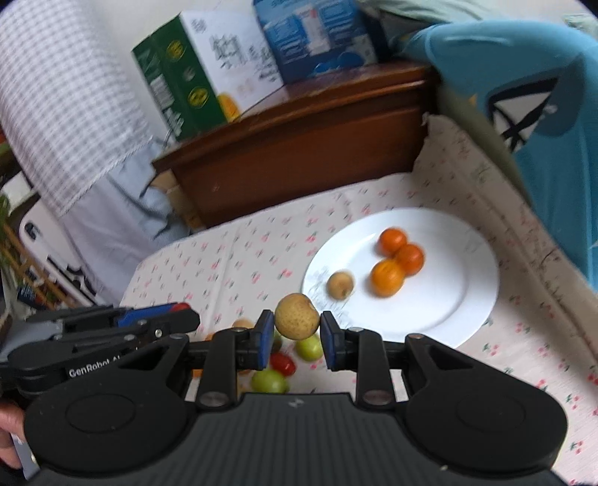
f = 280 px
Which is farther out, pixel (179, 194) or pixel (450, 208)? Reply in plain English.
=> For pixel (179, 194) versus pixel (450, 208), the deeper object is pixel (179, 194).
is pixel (344, 381) more distant from the lens than pixel (266, 172)
=> No
Find the distance between pixel (386, 171) and the camera. (in inches) Reply in plain English.
=> From where the picture was taken, pixel (386, 171) is about 16.5 inches away.
Which one is closer up, pixel (308, 374) or pixel (394, 243)? Reply in plain English.
=> Checking pixel (308, 374) against pixel (394, 243), the one with less depth is pixel (308, 374).
